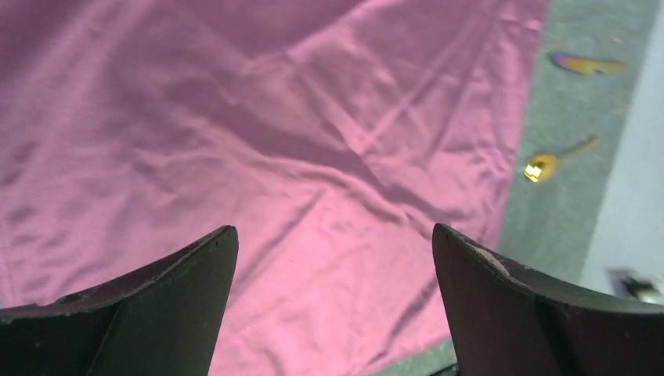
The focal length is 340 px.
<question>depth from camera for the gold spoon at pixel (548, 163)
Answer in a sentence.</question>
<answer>The picture puts the gold spoon at pixel (548, 163) at a depth of 473 millimeters.</answer>
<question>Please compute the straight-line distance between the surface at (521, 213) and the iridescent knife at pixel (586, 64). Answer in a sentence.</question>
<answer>Taking depth into account, the surface at (521, 213) and the iridescent knife at pixel (586, 64) are 228 millimeters apart.</answer>
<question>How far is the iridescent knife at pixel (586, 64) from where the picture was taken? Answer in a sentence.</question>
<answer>From where the picture was taken, the iridescent knife at pixel (586, 64) is about 471 millimeters away.</answer>
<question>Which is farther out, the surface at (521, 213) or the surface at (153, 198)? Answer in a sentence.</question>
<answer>Looking at the surface at (521, 213) and the surface at (153, 198), the one further back is the surface at (521, 213).</answer>
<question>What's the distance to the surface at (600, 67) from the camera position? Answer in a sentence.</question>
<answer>From where the picture was taken, the surface at (600, 67) is about 496 millimeters away.</answer>
